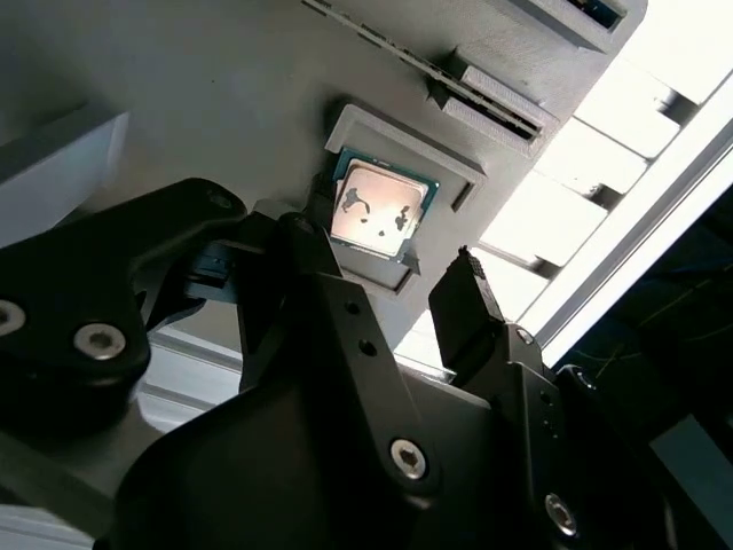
Checking: how far is the cpu from my camera right now? (Use "absent" if it's out of view.)
=> Somewhere near 16.4 centimeters.
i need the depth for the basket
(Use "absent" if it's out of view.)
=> absent
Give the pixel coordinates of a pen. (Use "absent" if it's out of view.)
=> absent
